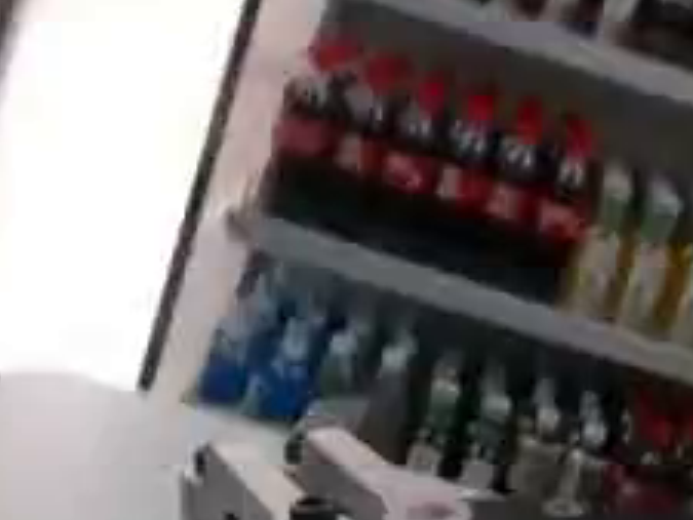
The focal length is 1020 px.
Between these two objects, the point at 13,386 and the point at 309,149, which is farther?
the point at 309,149

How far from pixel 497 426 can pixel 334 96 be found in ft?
1.631

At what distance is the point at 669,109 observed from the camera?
1.597 metres

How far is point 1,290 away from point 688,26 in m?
1.476

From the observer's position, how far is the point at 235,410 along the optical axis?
1.449m

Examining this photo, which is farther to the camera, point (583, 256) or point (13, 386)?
point (583, 256)

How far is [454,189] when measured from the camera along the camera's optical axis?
1.352 meters

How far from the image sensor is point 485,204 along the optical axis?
1.350m

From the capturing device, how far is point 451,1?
1316 millimetres

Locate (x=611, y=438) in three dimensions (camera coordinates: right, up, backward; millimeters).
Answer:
(374, -253, -1421)

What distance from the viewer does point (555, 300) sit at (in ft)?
4.481

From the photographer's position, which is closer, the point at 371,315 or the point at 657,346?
the point at 657,346

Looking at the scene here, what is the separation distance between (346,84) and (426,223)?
0.715 ft

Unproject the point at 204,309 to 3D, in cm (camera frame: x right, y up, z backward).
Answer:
(-17.9, -6.2, -142.8)

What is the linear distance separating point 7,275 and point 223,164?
100.1cm

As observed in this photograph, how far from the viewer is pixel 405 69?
1.493m

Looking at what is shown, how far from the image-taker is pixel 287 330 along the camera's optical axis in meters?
1.488

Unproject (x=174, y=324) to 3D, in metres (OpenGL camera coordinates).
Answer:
(-0.206, -0.077, -1.354)

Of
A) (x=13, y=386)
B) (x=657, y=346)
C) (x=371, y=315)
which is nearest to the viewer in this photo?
(x=13, y=386)

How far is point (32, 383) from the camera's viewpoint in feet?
2.039

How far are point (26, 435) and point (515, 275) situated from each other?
2.981 ft

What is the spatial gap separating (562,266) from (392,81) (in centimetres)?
35.2

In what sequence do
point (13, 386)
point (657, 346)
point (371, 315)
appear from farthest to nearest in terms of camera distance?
point (371, 315)
point (657, 346)
point (13, 386)
